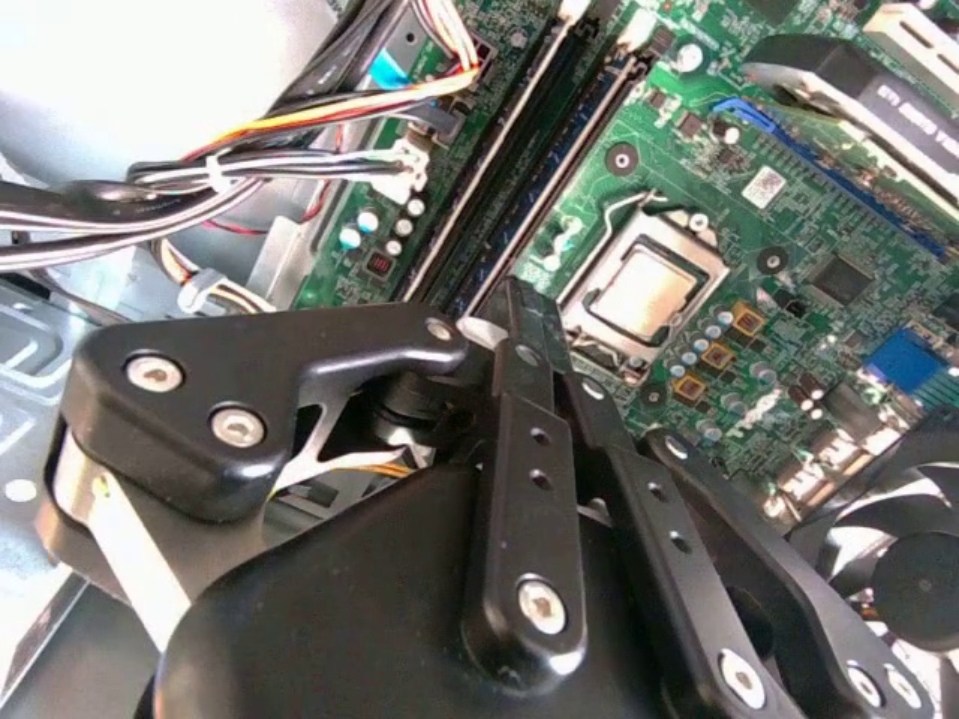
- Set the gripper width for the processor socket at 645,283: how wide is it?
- 5.9 cm.
